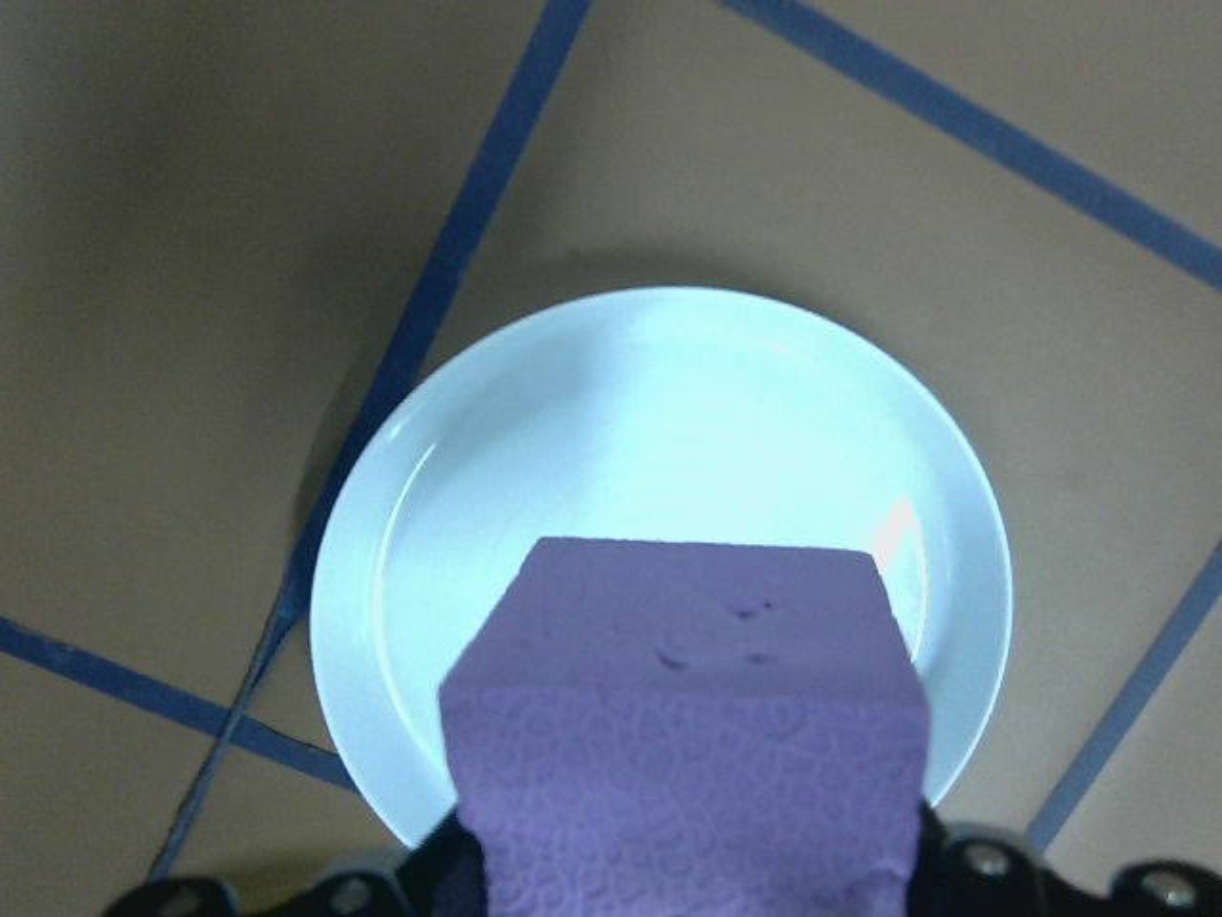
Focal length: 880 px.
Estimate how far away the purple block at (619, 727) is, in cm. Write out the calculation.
Real size ≈ 6.1 cm
Edges: (443, 727), (927, 727)
Size in pixels = 927 - 443 = 484 px
Depth = focal length * real size / size in pixels = 880 * 6.1 / 484 = 11.1 cm
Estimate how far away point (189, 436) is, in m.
0.235
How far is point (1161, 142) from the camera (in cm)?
23.0
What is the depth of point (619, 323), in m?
0.224
